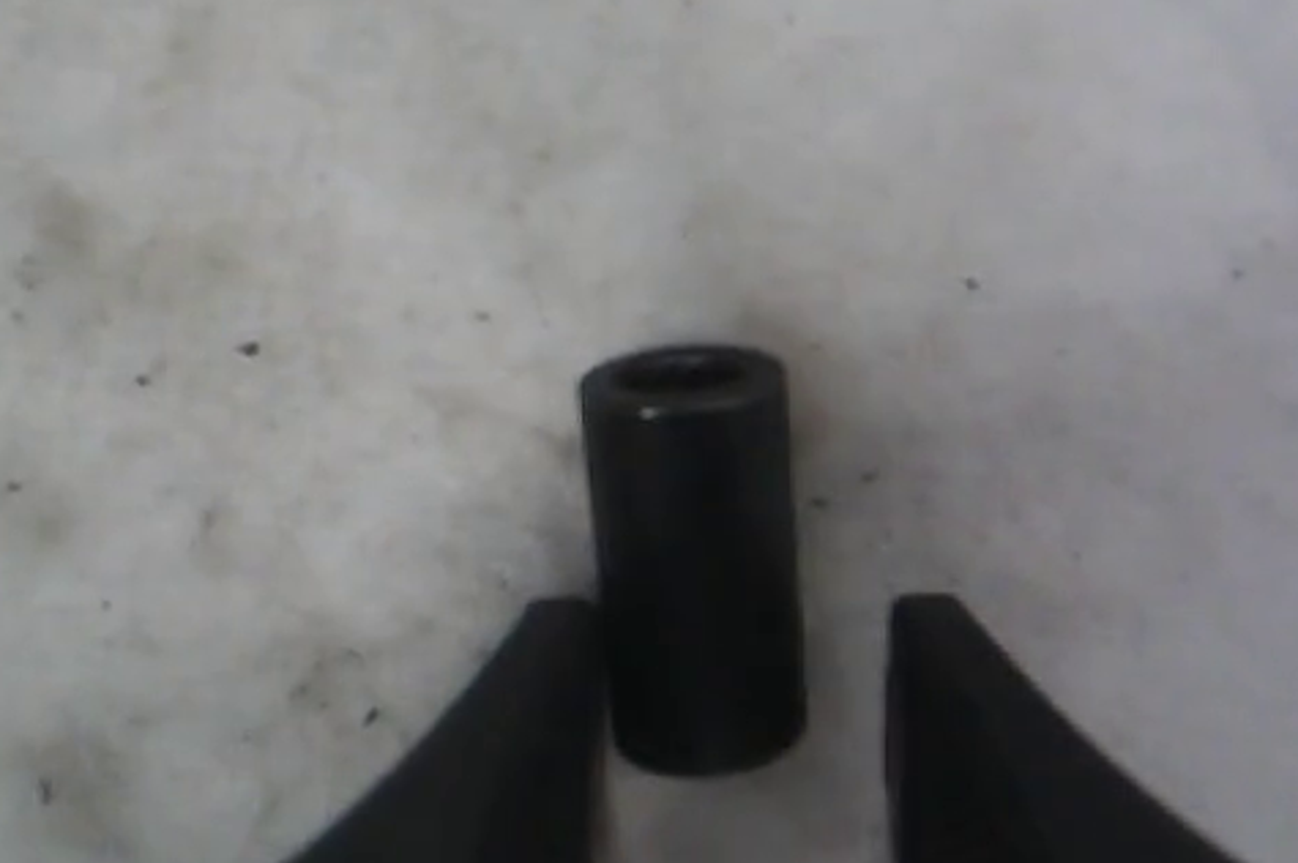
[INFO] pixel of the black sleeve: (689,555)
